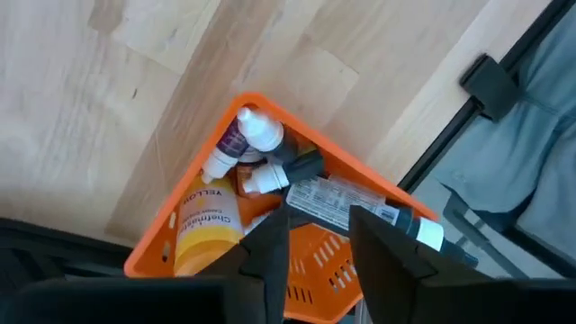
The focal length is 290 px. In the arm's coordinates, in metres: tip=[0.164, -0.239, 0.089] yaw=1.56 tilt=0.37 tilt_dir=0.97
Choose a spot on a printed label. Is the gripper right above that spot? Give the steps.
Printed label: at (322, 197)
Where the gripper would land: (281, 155)
Error right in the picture: about 0.024 m
Error up in the picture: about -0.031 m
Picture right, in the arm's axes = (cos(yaw), sin(yaw)) = (cos(1.56), sin(1.56)) = (0.011, 1.000)
Picture up, in the arm's axes = (-sin(yaw), cos(yaw)) = (-1.000, 0.011)
Move = error right * picture right + error up * picture up = 0.024 * (0.011, 1.000) + (-0.031) * (-1.000, 0.011) = (0.031, 0.024) m
New position = tip + move = (0.164, -0.239) + (0.031, 0.024) = (0.195, -0.215) m
Length of the move = sqrt(0.031^2 + 0.024^2) = 0.039 m
Lined up (within 0.02 m)? 0.039 >= 0.02, so no
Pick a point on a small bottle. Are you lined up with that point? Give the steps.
Small bottle: at (265, 134)
Where the gripper would land: (281, 155)
Error right in the picture: about -0.009 m
Error up in the picture: about 0.017 m
Picture right, in the arm's axes = (cos(yaw), sin(yaw)) = (cos(1.56), sin(1.56)) = (0.011, 1.000)
Picture up, in the arm's axes = (-sin(yaw), cos(yaw)) = (-1.000, 0.011)
Move = error right * picture right + error up * picture up = -0.009 * (0.011, 1.000) + 0.017 * (-1.000, 0.011) = (-0.017, -0.009) m
New position = tip + move = (0.164, -0.239) + (-0.017, -0.009) = (0.147, -0.248) m
Length of the move = sqrt((-0.017)^2 + (-0.009)^2) = 0.019 m
Lined up (within 0.02 m)? 0.019 < 0.02, so yes
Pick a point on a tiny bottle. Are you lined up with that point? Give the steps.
Tiny bottle: at (273, 176)
Where the gripper would land: (281, 155)
Error right in the picture: about -0.004 m
Error up in the picture: about -0.013 m
Picture right, in the arm's axes = (cos(yaw), sin(yaw)) = (cos(1.56), sin(1.56)) = (0.011, 1.000)
Picture up, in the arm's axes = (-sin(yaw), cos(yaw)) = (-1.000, 0.011)
Move = error right * picture right + error up * picture up = -0.004 * (0.011, 1.000) + (-0.013) * (-1.000, 0.011) = (0.013, -0.004) m
New position = tip + move = (0.164, -0.239) + (0.013, -0.004) = (0.177, -0.243) m
Length of the move = sqrt(0.013^2 + (-0.004)^2) = 0.014 m
Lined up (within 0.02 m)? 0.014 < 0.02, so yes
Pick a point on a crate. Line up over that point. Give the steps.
Crate: at (322, 289)
Where the gripper would land: (281, 155)
Error right in the picture: about 0.031 m
Error up in the picture: about -0.123 m
Picture right, in the arm's axes = (cos(yaw), sin(yaw)) = (cos(1.56), sin(1.56)) = (0.011, 1.000)
Picture up, in the arm's axes = (-sin(yaw), cos(yaw)) = (-1.000, 0.011)
Move = error right * picture right + error up * picture up = 0.031 * (0.011, 1.000) + (-0.123) * (-1.000, 0.011) = (0.123, 0.030) m
New position = tip + move = (0.164, -0.239) + (0.123, 0.030) = (0.287, -0.209) m
Length of the move = sqrt(0.123^2 + 0.030^2) = 0.127 m
Lined up before the move (within 0.02 m)? 0.127 >= 0.02, so no
